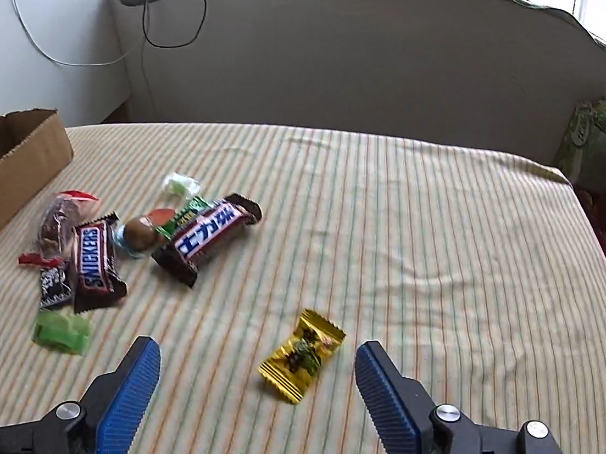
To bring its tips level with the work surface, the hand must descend 0.054 meters.
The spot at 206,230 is 0.017 meters above the work surface.
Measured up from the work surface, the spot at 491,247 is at 0.000 meters.
